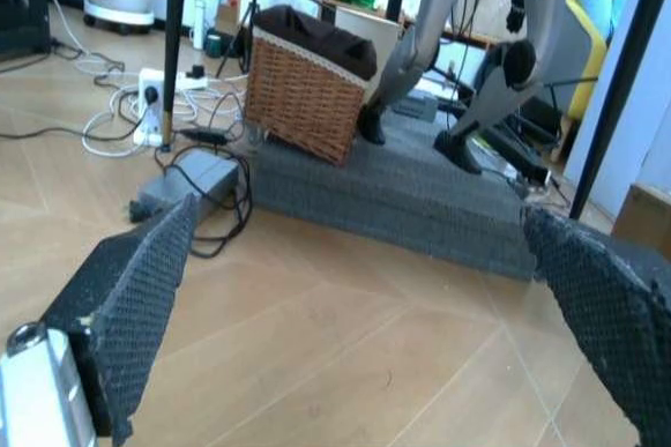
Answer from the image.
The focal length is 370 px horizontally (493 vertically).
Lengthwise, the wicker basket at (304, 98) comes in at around 28.2 centimetres.
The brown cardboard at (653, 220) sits 106.5 centimetres from the camera.
